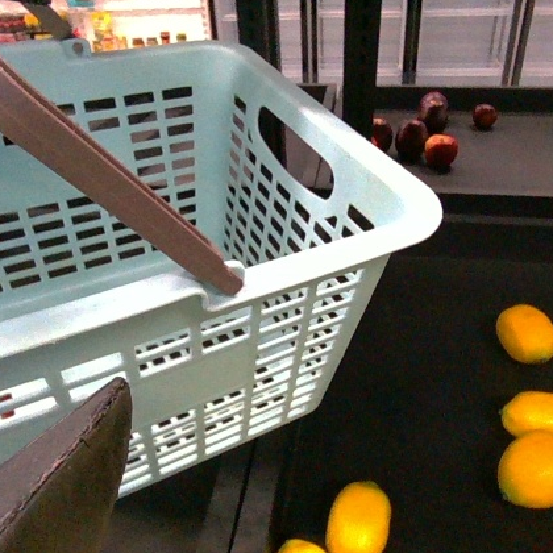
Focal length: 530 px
### Does the brown handle @ (80, 144) fall inside the right half of the frame?
no

### Suppose the lemon @ (358, 523) and the brown handle @ (80, 144) trade spots. Would the lemon @ (358, 523) then be the one farther right in the image?
no

